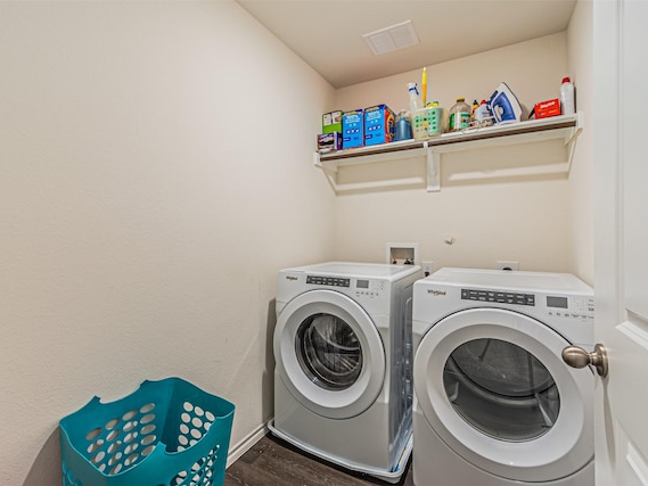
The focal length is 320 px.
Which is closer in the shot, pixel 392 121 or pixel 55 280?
pixel 55 280

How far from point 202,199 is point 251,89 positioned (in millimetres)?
714

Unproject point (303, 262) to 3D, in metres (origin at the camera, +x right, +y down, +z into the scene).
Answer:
(-0.14, 0.13, 2.16)

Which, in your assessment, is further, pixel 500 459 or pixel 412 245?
pixel 412 245

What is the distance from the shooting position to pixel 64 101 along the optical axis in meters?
0.98

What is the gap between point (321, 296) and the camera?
159 centimetres

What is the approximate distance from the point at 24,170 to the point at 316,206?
1.65 m

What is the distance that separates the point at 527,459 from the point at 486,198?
4.68ft

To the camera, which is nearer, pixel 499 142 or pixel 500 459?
pixel 500 459

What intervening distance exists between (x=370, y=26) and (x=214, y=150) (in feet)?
3.73

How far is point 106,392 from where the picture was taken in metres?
1.09

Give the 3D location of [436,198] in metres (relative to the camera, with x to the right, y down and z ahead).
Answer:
(0.77, -0.30, 2.22)

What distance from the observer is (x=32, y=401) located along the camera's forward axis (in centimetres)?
91

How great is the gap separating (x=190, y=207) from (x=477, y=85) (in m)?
1.94

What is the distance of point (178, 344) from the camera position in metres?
1.34

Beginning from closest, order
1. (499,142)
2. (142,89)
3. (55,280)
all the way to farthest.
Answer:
(55,280) < (142,89) < (499,142)

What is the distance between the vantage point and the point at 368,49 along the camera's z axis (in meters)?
2.03

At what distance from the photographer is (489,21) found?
1798 millimetres

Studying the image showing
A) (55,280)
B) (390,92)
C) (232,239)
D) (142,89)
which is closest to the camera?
(55,280)

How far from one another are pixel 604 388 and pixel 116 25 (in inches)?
68.4

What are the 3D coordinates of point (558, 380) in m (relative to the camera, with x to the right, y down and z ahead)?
(0.81, 0.48, 1.14)

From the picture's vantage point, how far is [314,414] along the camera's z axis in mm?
1628

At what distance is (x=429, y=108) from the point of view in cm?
198
